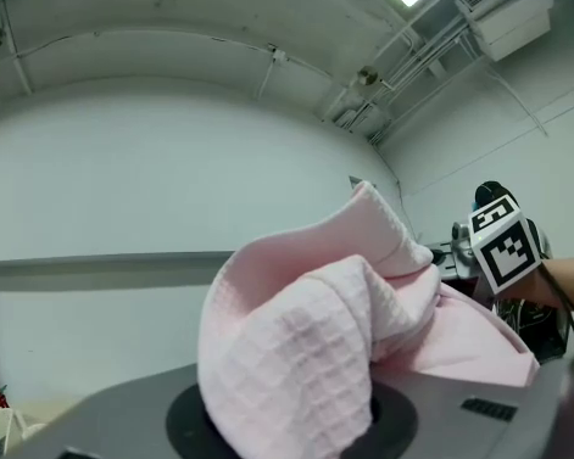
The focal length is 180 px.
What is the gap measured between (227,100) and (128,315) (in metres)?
1.794

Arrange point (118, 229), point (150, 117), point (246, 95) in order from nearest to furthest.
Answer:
point (118, 229) < point (150, 117) < point (246, 95)

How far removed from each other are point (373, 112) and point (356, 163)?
29.80 inches

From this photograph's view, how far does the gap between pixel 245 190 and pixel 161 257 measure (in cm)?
67.5

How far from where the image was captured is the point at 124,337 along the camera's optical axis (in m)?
0.696

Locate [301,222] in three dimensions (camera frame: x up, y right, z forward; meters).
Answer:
(0.055, 0.107, 1.350)

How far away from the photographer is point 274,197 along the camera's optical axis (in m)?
1.322

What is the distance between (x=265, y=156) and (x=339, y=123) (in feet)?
4.128

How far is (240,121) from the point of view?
1.438 meters

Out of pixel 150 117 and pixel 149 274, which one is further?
pixel 150 117

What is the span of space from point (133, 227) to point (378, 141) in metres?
2.828

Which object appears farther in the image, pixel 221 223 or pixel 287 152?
pixel 287 152

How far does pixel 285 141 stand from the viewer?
1.567 meters

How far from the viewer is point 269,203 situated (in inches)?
50.65

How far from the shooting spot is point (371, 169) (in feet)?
6.682

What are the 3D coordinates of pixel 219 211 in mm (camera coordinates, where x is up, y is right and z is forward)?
(121, -414, 1116)

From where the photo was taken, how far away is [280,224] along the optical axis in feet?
4.178

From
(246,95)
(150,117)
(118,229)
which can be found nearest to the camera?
(118,229)

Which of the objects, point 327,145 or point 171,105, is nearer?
point 171,105

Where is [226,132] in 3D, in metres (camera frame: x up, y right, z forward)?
(0.761, -0.459, 1.336)

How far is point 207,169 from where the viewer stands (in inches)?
46.10

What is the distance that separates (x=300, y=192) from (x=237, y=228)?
0.580m

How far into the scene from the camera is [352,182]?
1.783 metres
